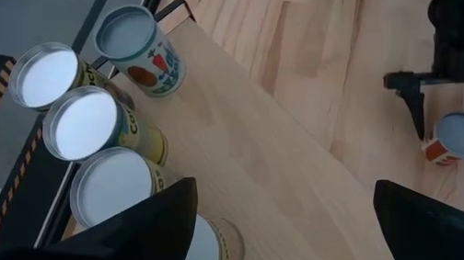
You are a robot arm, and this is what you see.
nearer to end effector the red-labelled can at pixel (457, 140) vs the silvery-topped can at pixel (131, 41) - the silvery-topped can
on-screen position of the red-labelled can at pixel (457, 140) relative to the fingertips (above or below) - above
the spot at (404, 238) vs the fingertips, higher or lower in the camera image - lower
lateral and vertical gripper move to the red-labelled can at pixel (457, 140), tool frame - right: 246 mm; down: 75 mm
